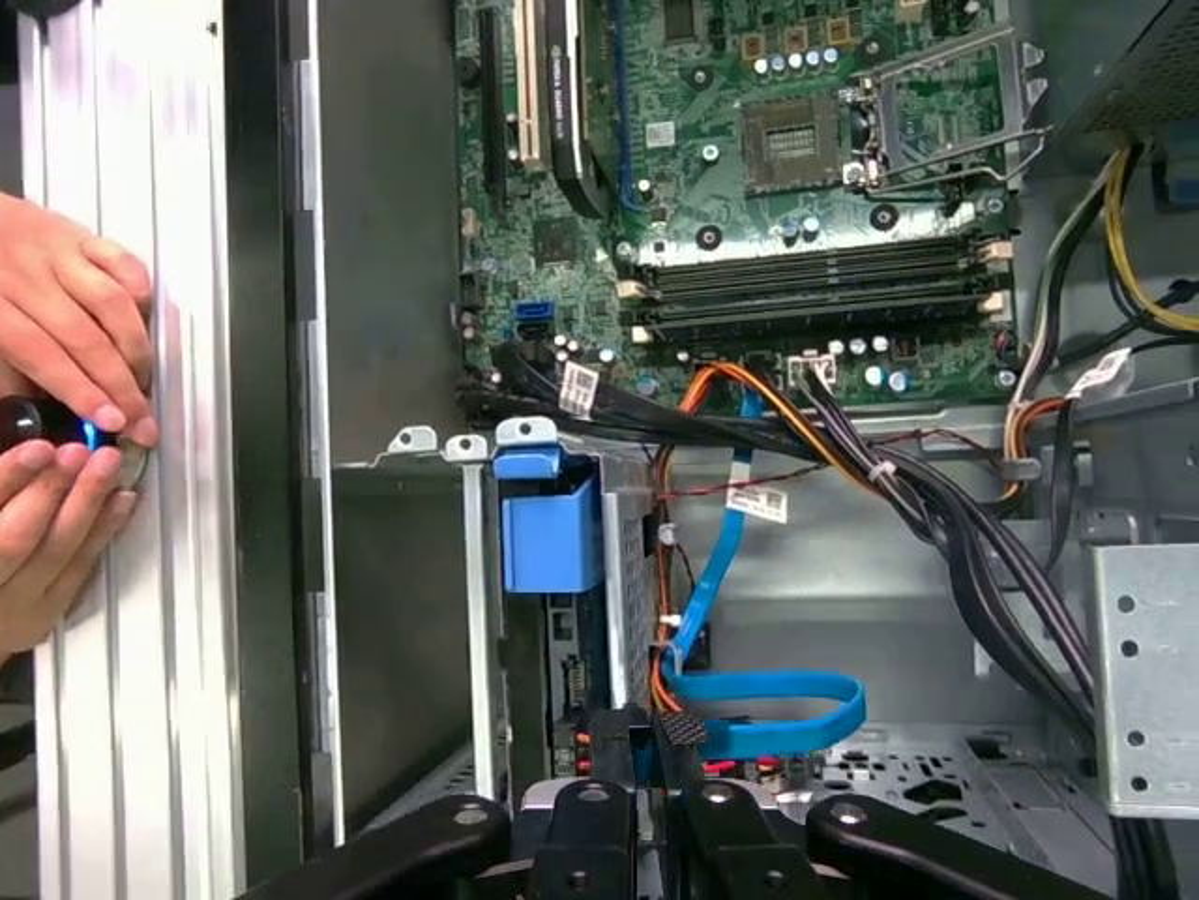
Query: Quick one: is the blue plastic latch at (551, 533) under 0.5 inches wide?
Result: No.
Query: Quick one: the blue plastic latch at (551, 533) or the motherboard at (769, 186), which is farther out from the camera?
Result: motherboard
